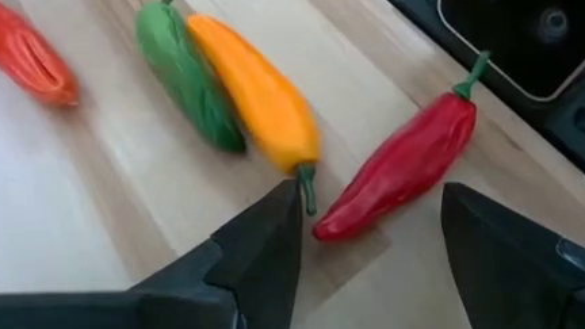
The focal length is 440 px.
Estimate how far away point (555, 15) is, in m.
0.100
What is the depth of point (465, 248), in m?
0.092
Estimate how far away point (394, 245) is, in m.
0.108
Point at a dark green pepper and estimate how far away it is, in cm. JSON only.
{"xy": [172, 56], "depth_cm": 12.0}
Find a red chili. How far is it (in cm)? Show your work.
Position in the image: (406, 165)
Edges: (392, 134), (437, 180)
Apparent size = sqrt((437 - 392)**2 + (180 - 134)**2) = 64 px
Actual size ~ 1.6 cm
Depth = focal length * actual size / apparent size = 440 * 1.6 / 64 = 11.0 cm
